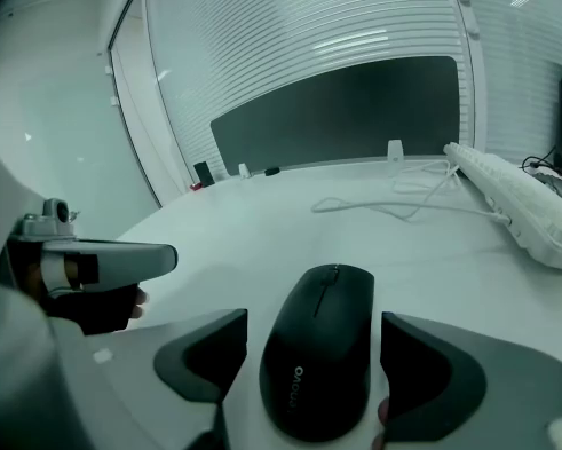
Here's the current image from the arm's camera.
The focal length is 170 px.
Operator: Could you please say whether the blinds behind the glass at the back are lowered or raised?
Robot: The blinds behind the glass are lowered.
Operator: Compare the surface at (290, 80) with the surface at (239, 162): which one is closer to the camera?
Robot: The surface at (290, 80)
Operator: Is it the case that the surface at (333, 158) is closer to the camera than the black computer mouse at pixel (318, 354)? Reply YES or NO.
Robot: NO
Operator: Along the viewing direction, how far away is the surface at (253, 289)? Report lengths in centimeters.
Robot: ~16.1cm
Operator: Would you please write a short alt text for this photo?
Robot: A gripper's two jaws are positioned on either side of a black Lenovo mouse on a white table.
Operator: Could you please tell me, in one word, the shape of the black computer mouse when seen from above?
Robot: Oval
